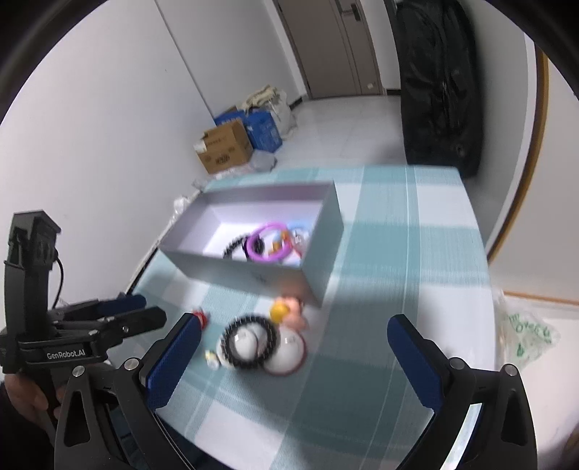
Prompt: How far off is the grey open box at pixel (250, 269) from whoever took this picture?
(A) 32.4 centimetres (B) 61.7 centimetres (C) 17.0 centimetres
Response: C

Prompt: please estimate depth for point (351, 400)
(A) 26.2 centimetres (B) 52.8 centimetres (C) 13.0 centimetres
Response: C

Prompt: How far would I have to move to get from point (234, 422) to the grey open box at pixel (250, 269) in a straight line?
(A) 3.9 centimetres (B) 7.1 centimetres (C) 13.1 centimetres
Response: C

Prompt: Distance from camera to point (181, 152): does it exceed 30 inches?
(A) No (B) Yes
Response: B

